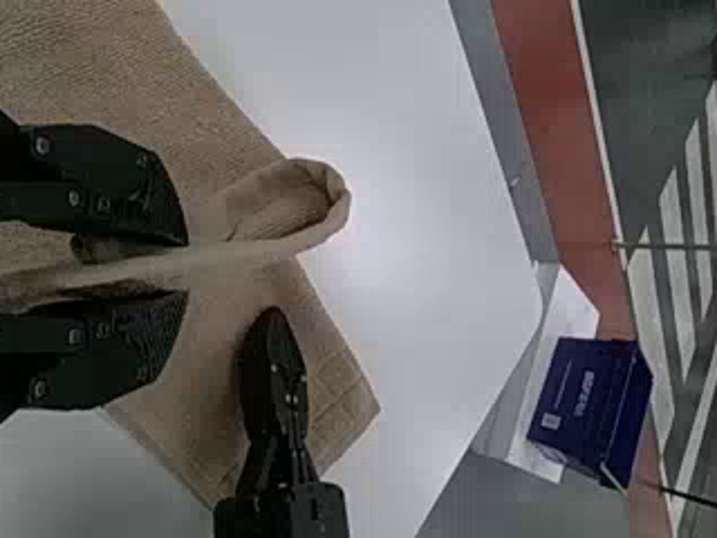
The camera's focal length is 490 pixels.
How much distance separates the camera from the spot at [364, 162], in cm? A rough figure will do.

44

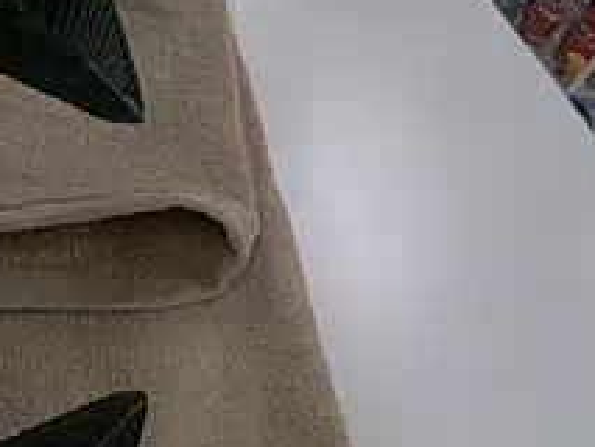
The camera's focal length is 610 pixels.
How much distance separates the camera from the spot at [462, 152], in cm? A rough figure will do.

44

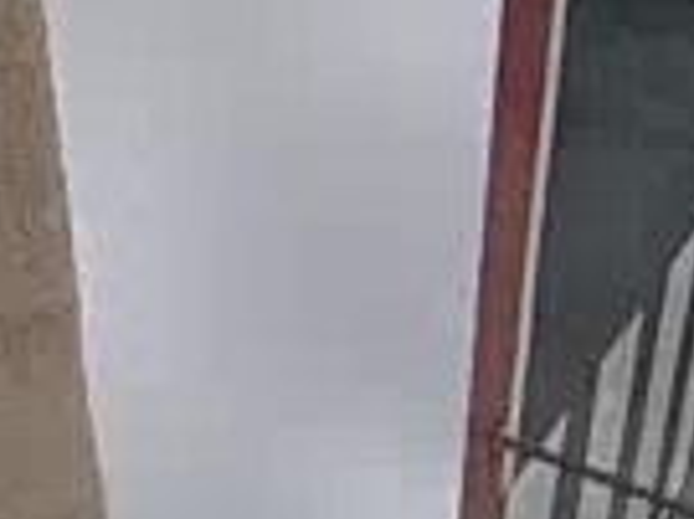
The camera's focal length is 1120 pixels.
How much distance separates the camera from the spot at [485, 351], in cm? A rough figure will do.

351

